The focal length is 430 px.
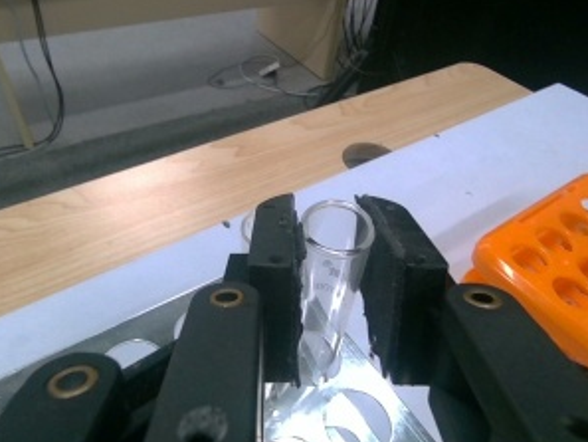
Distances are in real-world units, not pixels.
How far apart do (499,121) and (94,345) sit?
1.188 feet

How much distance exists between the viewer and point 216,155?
344 mm

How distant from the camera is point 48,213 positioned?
0.927 ft

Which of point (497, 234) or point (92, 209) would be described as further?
point (92, 209)

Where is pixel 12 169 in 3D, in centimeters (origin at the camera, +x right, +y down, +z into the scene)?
(-85.4, -15.6, 127.7)

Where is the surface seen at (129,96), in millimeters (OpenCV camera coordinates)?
(-618, -468, 1598)

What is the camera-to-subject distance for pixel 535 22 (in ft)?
3.37

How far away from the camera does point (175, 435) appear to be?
47 millimetres

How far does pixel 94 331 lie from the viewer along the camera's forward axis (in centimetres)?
20.4

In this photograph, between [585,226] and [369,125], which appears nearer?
[585,226]

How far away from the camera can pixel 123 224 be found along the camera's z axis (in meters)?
0.28

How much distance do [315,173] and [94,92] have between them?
1538 mm

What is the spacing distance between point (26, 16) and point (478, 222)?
1283mm

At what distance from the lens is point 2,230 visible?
0.879 feet

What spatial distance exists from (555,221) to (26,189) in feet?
4.47

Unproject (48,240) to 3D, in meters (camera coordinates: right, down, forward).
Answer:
(-0.155, 0.013, 0.266)

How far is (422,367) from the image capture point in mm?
83

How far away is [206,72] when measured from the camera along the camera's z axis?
178.3cm

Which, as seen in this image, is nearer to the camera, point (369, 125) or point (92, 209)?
point (92, 209)

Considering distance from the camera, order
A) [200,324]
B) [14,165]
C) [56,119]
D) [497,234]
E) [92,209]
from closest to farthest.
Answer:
[200,324] < [497,234] < [92,209] < [14,165] < [56,119]

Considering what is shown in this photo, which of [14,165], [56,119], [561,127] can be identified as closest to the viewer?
[561,127]

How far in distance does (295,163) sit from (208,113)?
131.3 cm

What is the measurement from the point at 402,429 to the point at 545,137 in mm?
295
